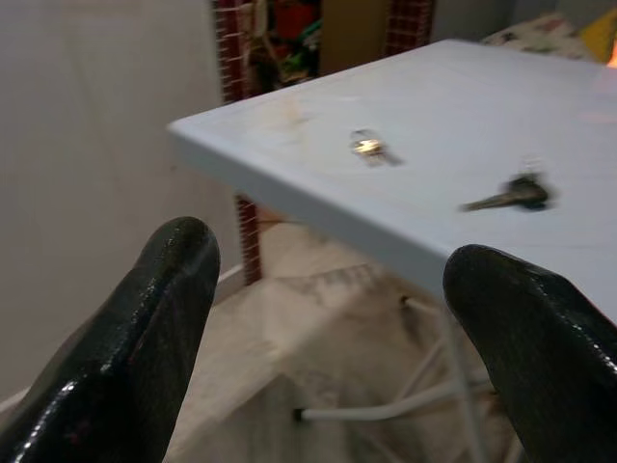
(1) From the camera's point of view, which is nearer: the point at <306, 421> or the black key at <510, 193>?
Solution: The black key at <510, 193> is closer to the camera.
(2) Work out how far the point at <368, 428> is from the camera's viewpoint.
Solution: Approximately 0.90 m.
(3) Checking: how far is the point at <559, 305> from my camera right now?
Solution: I'd say 0.07 m.
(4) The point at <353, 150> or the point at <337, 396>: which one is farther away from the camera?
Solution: The point at <337, 396> is farther.
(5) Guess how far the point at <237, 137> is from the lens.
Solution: The camera is 0.45 m from the point at <237, 137>.
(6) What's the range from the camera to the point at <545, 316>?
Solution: Depth: 0.07 m.
